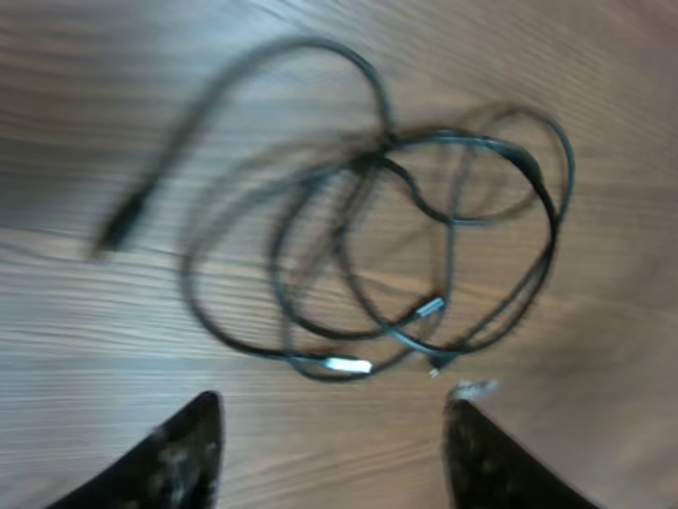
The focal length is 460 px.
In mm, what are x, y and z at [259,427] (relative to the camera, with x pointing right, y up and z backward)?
(-57, -124, -328)

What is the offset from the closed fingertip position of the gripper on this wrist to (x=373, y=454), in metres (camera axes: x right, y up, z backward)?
(0.031, -0.141, -0.306)

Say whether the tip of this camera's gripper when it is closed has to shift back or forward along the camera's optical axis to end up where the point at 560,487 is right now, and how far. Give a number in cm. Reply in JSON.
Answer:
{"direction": "back", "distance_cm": 3.5}

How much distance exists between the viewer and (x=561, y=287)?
39.9 cm

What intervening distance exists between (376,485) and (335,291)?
23.3cm

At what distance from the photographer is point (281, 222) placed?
0.847ft

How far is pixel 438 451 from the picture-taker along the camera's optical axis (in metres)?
0.443

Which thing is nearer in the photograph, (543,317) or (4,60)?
(4,60)

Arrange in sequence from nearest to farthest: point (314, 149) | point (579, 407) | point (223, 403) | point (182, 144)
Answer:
point (182, 144) → point (314, 149) → point (223, 403) → point (579, 407)

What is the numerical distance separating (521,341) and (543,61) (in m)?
0.240

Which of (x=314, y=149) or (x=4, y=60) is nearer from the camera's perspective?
(x=4, y=60)

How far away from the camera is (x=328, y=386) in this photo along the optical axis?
13.22 inches

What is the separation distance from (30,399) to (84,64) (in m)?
0.178

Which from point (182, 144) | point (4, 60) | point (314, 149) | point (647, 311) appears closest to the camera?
point (4, 60)

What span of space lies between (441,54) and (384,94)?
0.126 feet

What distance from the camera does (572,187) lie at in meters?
0.344

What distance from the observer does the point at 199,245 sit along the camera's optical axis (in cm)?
24.5

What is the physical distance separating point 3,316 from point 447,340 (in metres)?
0.291

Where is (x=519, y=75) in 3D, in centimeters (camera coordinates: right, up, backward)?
(10.9, 10.9, -27.7)

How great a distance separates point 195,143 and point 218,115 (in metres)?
0.017

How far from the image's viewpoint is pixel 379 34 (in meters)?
0.231

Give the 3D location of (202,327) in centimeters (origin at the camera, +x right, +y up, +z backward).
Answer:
(-8.0, -4.3, -26.9)

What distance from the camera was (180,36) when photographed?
0.196 m

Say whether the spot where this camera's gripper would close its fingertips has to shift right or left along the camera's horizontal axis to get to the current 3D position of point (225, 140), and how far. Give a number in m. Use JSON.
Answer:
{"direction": "left", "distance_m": 0.055}

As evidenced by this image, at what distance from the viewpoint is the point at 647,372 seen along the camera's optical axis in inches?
21.96

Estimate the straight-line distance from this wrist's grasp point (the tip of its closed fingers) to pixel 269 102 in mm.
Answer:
172

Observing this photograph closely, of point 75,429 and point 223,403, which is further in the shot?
point 223,403
